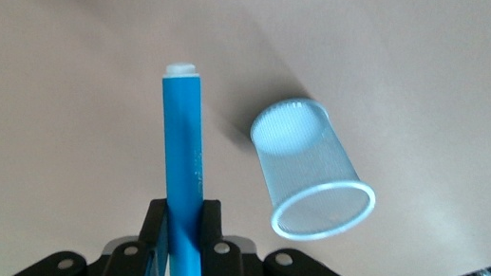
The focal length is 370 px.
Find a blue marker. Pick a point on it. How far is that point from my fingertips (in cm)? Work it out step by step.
Where the fingertips would meet: pixel (185, 219), depth ≈ 16.4 cm
Blue marker: pixel (180, 80), depth ≈ 13.5 cm
Forward = object depth − fingertip depth = 13.5 − 16.4 = -2.9 cm
Right of the fingertips ≈ 0.0 cm
Down from the fingertips ≈ -6.2 cm
Total distance = √(forward² + right² + down²) = √((-2.9)² + 0.0² + (-6.2)²) = 6.8 cm
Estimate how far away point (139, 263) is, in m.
0.110
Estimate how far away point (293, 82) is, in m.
0.332
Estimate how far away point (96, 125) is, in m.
0.341
